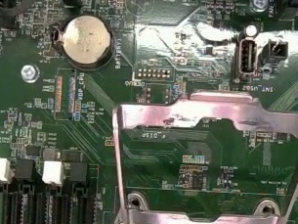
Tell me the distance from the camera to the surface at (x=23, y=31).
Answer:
about 17.2 cm
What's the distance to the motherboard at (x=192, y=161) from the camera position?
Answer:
about 16.0 cm
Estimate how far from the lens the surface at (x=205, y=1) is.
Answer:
about 16.9 cm
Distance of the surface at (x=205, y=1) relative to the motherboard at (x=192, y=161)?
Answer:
about 6.8 cm
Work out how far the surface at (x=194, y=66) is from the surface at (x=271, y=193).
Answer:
about 6.2 cm
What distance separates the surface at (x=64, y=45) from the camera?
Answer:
about 16.5 cm
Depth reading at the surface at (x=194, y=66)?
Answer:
about 16.5 cm
